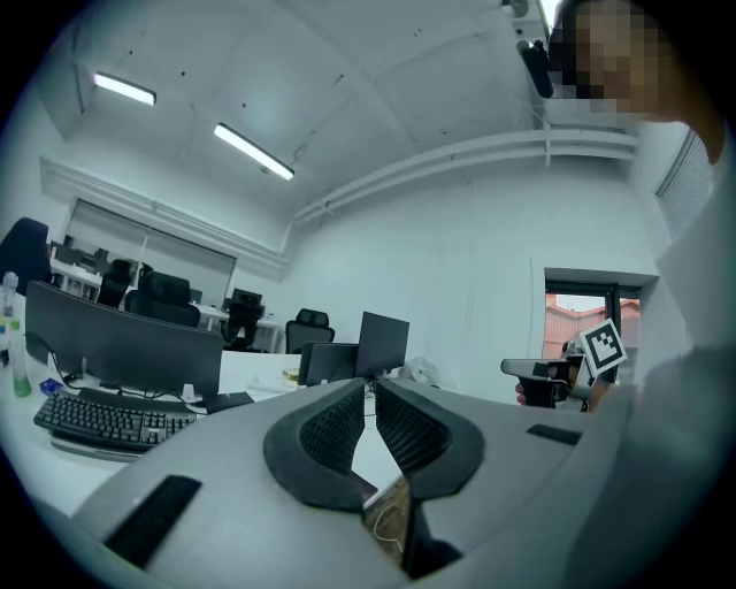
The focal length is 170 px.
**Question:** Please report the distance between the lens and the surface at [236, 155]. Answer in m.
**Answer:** approximately 2.026 m

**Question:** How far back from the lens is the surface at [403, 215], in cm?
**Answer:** approximately 204.3 cm

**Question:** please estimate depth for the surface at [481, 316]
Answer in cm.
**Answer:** approximately 127.5 cm

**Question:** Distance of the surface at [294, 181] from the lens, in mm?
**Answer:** approximately 2702 mm

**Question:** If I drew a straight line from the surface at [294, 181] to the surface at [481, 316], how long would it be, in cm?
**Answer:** approximately 350.9 cm

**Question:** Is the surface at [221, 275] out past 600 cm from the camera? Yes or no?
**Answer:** no

